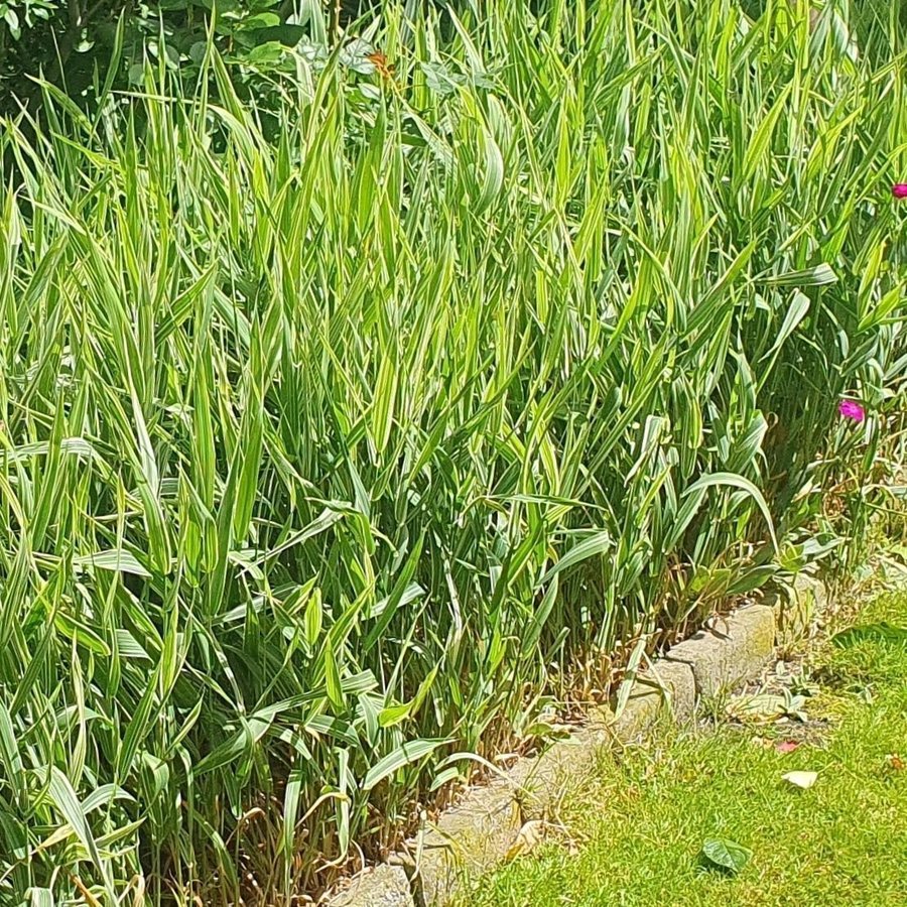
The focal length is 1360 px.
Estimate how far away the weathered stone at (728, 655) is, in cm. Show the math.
Edge pixels: (681, 662), (772, 607)
Real size ~ 22.5 cm
Apparent size = sqrt((772 - 681)**2 + (662 - 607)**2) = 106 px
Depth = focal length * real size / apparent size = 1360 * 22.5 / 106 = 288.7 cm
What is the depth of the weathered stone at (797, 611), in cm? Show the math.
Edge pixels: (814, 577), (781, 648)
Real size ~ 17.3 cm
Apparent size = sqrt((814 - 781)**2 + (648 - 577)**2) = 78 px
Depth = focal length * real size / apparent size = 1360 * 17.3 / 78 = 301.6 cm
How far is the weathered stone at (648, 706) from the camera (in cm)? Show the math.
Edge pixels: (611, 727), (696, 691)
Real size ~ 18.3 cm
Apparent size = sqrt((696 - 611)**2 + (727 - 691)**2) = 92 px
Depth = focal length * real size / apparent size = 1360 * 18.3 / 92 = 270.5 cm
